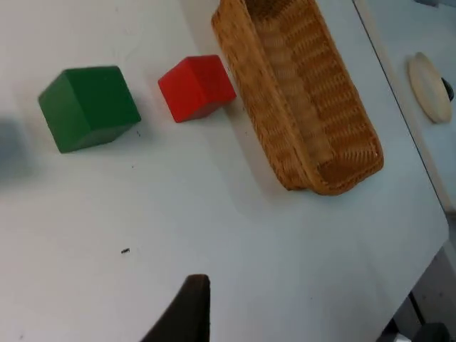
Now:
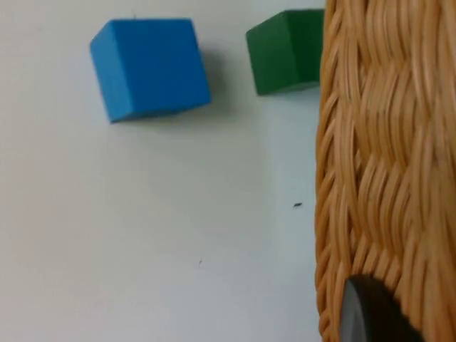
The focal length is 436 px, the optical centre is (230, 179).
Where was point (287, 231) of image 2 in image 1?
[122, 278]
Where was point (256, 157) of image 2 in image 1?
[72, 213]
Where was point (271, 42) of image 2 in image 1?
[56, 101]
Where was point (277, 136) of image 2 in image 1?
[90, 189]
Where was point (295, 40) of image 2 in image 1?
[77, 95]
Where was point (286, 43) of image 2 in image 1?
[69, 99]
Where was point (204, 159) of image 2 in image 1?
[11, 225]
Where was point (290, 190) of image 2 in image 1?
[116, 238]
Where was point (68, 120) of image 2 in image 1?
out of view
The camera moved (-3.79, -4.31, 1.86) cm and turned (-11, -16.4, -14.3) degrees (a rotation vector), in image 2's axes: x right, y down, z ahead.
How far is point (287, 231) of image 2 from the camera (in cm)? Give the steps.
Match in image 1: (122, 278)
Lens distortion: small
With the camera's turn undone = (122, 278) rotated by (11, 16.4, 14.3) degrees = (239, 178)
Parallax in y = 178 - 231 = -53 px
Pixels from centre = 178 - 179 = -1 px
Depth = (focal length * move down - pixels from centre * move ahead) / parallax = (436 * (-4.31) - (-1) * 1.86) / (-53) = (-1879.16 - (-1.86)) / (-53) = -1877.3 / (-53) = 35.4 cm
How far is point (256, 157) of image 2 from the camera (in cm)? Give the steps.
Match in image 1: (72, 213)
Lens distortion: small
With the camera's turn undone = (72, 213) rotated by (11, 16.4, 14.3) degrees = (208, 107)
Parallax in y = 107 - 157 = -50 px
Pixels from centre = 107 - 179 = -72 px
Depth = (focal length * move down - pixels from centre * move ahead) / parallax = (436 * (-4.31) - (-72) * 1.86) / (-50) = (-1879.16 - (-133.92)) / (-50) = -1745.24 / (-50) = 34.9 cm
